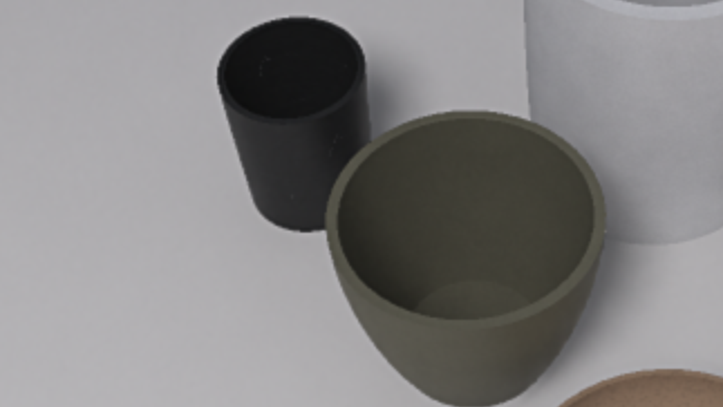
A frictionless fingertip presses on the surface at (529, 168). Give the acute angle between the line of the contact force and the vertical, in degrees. 82
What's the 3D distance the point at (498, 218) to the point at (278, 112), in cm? 8.1
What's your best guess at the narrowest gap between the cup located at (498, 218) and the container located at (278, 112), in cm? 2.1
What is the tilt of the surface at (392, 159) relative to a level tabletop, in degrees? 86
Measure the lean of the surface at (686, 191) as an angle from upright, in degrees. 2
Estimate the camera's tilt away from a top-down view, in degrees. 39
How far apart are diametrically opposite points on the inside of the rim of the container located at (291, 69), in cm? 3.7
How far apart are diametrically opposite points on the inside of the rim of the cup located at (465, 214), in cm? 6.5
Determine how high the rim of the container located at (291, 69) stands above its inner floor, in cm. 4.4
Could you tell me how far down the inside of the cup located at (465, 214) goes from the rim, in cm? 5.5
